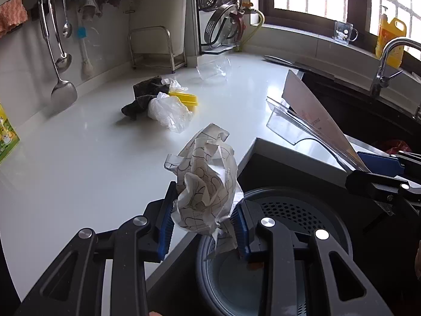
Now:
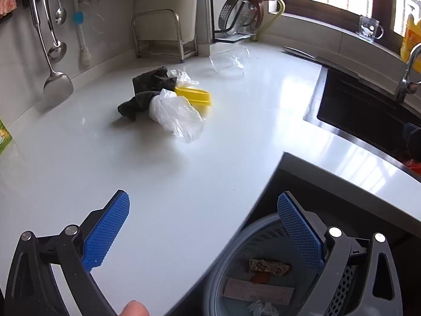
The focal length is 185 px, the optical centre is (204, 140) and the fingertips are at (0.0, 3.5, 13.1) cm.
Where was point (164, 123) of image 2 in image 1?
[161, 118]
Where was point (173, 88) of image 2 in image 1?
[167, 92]
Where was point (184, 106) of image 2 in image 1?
[177, 103]
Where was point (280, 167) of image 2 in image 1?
[255, 151]
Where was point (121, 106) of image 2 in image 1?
[124, 107]
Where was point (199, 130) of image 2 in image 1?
[188, 121]
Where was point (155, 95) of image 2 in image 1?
[153, 98]
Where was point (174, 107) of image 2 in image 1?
[169, 105]
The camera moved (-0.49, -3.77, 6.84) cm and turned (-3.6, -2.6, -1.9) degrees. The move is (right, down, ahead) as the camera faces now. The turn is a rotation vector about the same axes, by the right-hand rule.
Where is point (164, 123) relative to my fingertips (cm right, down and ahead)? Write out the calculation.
Same point in image 1: (161, 118)
Lens distortion: small
Without the rotation = (161, 118) rotated by (3.6, 2.6, 1.9) degrees = (170, 105)
Shift in y = 105 - 123 = -18 px
Pixels from centre = 105 - 140 = -35 px
Depth = (focal length * move down - pixels from centre * move ahead) / shift = (185 * (-3.77) - (-35) * 6.84) / (-18) = (-697.45 - (-239.4)) / (-18) = -458.05 / (-18) = 25.4 cm
Right of the camera = (x - centre x) * depth / focal length = (164 - 204) * 25.4 / 185 = -5.5 cm
Down from the camera = (y - centre y) * depth / focal length = (123 - 140) * 25.4 / 185 = -2.3 cm
Offset = (right, down, depth) - fingertips = (-5.5, -2.3, 25.4) - (0.0, 3.5, 13.1) = (-5.5, -5.8, 12.3) cm
Between the fingers? no
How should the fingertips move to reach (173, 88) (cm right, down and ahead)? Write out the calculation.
Same point in image 1: (167, 92)
Lens distortion: small
Without the rotation = (167, 92) rotated by (3.6, 2.6, 1.9) degrees = (177, 79)
Shift in y = 79 - 88 = -9 px, too small to triangulate
Estimated depth: about 31.2 cm
Right of the camera: about -5.4 cm
Down from the camera: about -9.0 cm
Offset = (right, down, depth) - fingertips = (-5.4, -9.0, 31.2) - (0.0, 3.5, 13.1) = (-5.4, -12.5, 18.1) cm
Between the fingers? no
